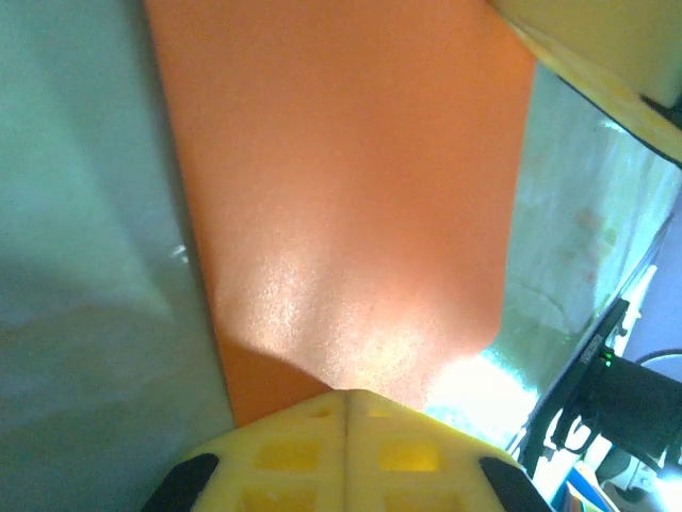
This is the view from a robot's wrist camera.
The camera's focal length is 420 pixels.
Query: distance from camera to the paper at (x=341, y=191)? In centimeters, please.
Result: 7.2cm
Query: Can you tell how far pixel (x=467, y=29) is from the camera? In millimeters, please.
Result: 82mm
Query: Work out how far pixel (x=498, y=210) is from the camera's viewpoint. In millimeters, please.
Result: 123mm
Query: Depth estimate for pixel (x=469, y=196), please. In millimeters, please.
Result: 107mm
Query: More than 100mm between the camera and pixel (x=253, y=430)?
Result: no
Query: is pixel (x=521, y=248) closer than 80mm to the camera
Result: no
